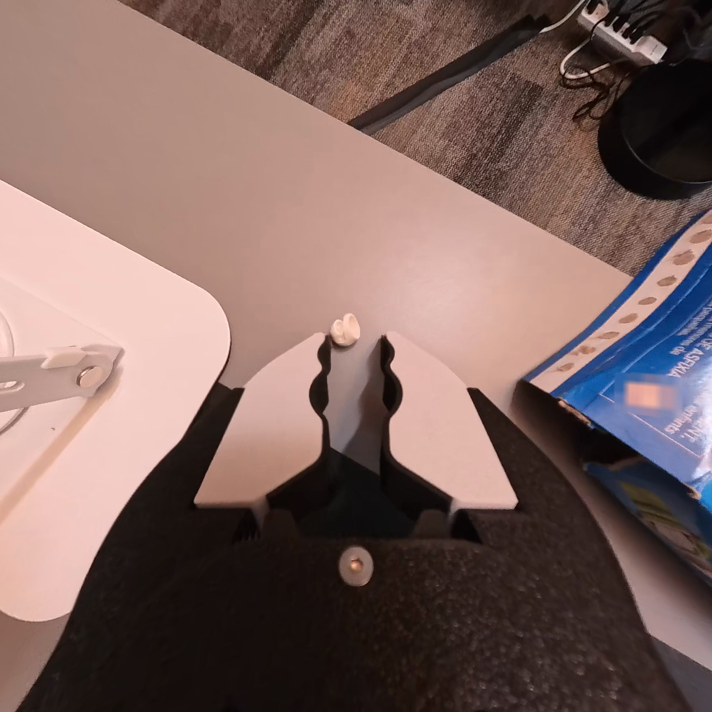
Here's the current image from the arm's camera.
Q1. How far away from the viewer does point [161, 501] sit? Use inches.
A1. roughly 2.5 in

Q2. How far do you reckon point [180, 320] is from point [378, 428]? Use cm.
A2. roughly 10.9 cm

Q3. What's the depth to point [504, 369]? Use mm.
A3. roughly 144 mm

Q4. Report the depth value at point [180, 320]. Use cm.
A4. roughly 14.5 cm

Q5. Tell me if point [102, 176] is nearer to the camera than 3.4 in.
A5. nope

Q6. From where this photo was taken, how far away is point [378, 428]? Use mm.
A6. roughly 143 mm

